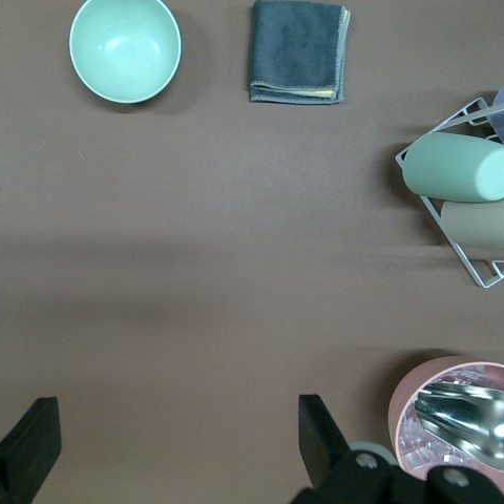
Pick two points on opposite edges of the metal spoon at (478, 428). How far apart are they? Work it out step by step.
Physical size ≈ 9.2 cm
Endpoints: (473, 456), (486, 388)
Size in pixels = √((486 − 473)² + (456 − 388)²) = 69 px
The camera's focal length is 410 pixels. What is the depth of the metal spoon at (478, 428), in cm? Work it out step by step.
Distance from the camera = focal length × physical size ÷ size in pixels = 410 × 9.2 ÷ 69 = 54.7 cm
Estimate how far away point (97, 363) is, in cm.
59.5
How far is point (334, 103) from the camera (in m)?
0.543
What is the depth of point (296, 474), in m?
0.611
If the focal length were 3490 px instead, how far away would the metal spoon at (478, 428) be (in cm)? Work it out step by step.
Distance from the camera = focal length × physical size ÷ size in pixels = 3490 × 9.2 ÷ 69 = 465.3 cm
